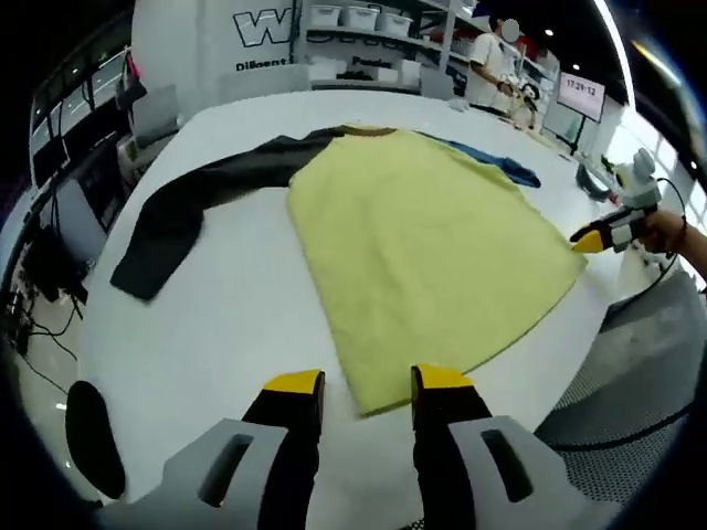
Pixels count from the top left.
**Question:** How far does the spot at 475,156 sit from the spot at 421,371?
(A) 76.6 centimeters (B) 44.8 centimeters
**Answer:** B

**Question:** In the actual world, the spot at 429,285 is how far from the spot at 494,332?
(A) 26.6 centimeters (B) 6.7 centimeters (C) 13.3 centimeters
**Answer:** B

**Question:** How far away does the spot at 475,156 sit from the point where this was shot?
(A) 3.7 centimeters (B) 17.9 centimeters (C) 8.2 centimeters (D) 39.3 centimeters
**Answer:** D

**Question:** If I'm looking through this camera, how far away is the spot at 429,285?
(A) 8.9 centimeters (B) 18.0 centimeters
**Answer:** B

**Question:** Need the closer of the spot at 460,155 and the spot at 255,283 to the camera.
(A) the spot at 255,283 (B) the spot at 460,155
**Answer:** A

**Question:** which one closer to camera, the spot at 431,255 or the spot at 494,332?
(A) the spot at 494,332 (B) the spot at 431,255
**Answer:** A

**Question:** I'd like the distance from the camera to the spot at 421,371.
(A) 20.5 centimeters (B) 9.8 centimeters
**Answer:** B

